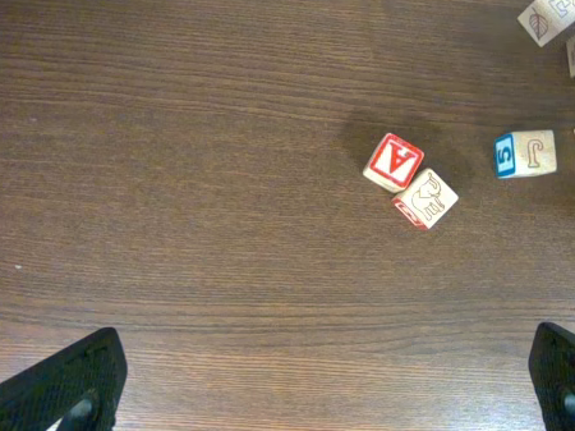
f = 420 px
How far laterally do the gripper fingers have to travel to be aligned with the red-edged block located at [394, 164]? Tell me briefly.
Looks like 4.4 cm right.

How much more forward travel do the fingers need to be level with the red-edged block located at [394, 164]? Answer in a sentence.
That'd be 19.8 cm.

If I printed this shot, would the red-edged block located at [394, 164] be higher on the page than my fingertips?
Yes.

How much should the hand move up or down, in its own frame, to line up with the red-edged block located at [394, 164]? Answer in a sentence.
Go 3.0 cm down.

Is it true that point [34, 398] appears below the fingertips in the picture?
Yes.

